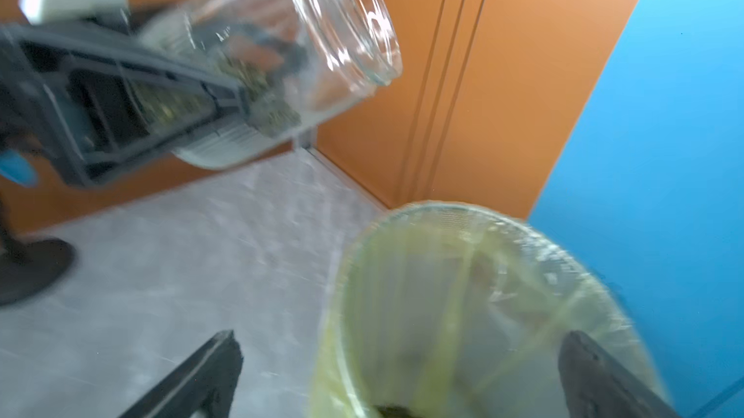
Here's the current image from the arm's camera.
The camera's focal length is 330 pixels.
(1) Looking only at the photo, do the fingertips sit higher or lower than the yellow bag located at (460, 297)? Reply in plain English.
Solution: The fingertips are lower in the photo.
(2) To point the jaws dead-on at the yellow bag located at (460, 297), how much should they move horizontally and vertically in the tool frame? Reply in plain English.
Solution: The alignment correction needed for the yellow bag located at (460, 297) in the end effector's frame is 7.0 cm right and 22.4 cm down.
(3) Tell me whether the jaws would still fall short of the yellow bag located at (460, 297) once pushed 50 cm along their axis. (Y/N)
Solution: N.
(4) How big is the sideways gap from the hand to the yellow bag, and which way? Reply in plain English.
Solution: Seen from the wrist camera, the yellow bag is offset from the fingertips by 7.0 cm right.
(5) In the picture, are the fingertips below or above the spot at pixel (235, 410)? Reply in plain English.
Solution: The fingertips appear above the spot at pixel (235, 410) in the picture.
